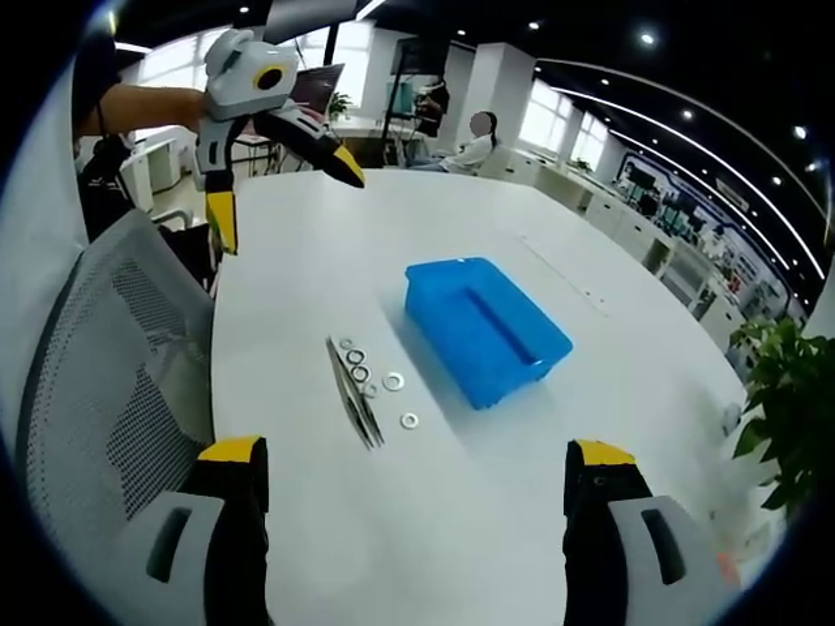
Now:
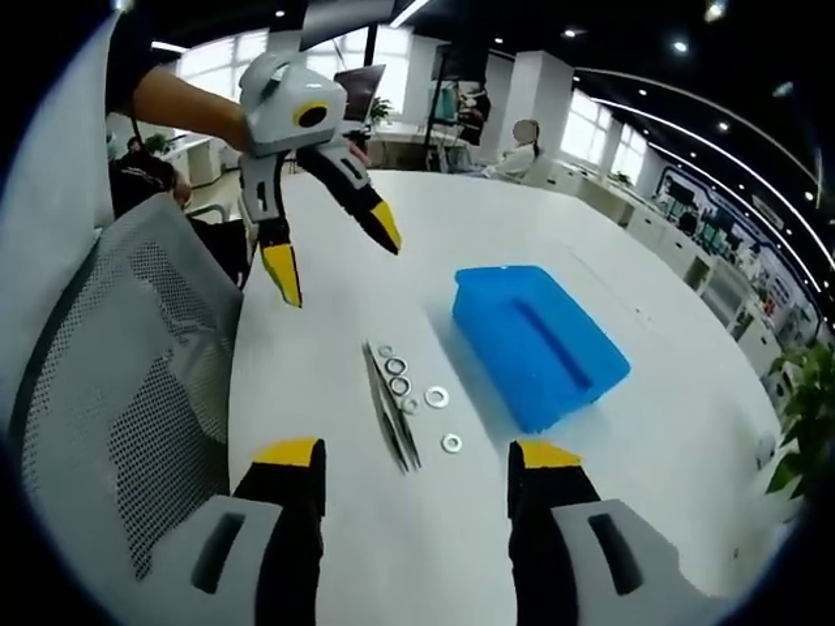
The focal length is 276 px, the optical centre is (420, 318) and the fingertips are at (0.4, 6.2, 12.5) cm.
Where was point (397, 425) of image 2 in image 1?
[360, 408]
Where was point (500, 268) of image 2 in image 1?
[455, 260]
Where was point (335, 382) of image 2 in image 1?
[303, 375]
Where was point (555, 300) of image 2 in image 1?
[500, 288]
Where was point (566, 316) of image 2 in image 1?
[511, 302]
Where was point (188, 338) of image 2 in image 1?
[164, 347]
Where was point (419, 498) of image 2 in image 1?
[383, 472]
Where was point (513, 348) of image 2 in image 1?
[458, 334]
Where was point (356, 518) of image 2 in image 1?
[328, 495]
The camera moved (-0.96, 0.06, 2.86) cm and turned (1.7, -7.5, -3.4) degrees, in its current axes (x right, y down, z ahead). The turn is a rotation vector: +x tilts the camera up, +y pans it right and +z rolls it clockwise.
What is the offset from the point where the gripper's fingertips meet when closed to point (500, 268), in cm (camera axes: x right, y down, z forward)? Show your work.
In image 1: (455, 260)
Lens distortion: too large to triangulate
Estimated depth ≈ 28.8 cm
Right of the camera ≈ 8.7 cm
Down from the camera ≈ -5.5 cm
Offset = (right, down, depth) - fingertips = (8.7, -5.5, 28.8) - (0.4, 6.2, 12.5) = (8.3, -11.7, 16.3) cm
Between the fingers? no
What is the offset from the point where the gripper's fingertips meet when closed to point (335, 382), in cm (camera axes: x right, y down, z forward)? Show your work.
In image 1: (303, 375)
Lens distortion: small
With the camera's turn undone = (303, 375) rotated by (-1.7, 7.5, 3.4) degrees = (340, 375)
Disparity in y = 375 - 382 = -7 px, too small to triangulate
Estimated depth ≈ 21.7 cm
Right of the camera ≈ -7.0 cm
Down from the camera ≈ 5.3 cm
Offset = (right, down, depth) - fingertips = (-7.0, 5.3, 21.7) - (0.4, 6.2, 12.5) = (-7.4, -0.9, 9.2) cm
Between the fingers? no
